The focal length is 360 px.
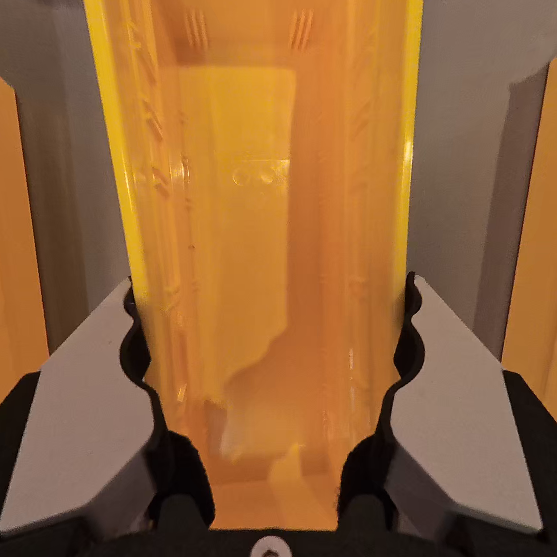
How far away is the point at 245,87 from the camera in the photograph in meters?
0.206

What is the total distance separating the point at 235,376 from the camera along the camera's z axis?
8.79 inches

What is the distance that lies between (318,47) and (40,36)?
0.169 meters

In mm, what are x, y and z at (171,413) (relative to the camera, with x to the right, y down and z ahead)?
(-45, 59, 147)

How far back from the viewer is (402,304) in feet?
0.421

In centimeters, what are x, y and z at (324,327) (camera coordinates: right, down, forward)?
(2.8, 3.2, 22.2)

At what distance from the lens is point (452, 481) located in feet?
0.199

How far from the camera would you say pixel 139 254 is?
4.63 inches

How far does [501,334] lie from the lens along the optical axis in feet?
0.954

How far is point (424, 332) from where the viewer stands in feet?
0.325

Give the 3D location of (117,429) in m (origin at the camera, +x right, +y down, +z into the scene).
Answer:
(-0.033, 0.031, 0.070)

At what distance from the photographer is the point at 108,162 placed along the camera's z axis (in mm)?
242

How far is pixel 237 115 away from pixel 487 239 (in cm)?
20.6

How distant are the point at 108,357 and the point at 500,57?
12.48 inches

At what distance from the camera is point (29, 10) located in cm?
22.8
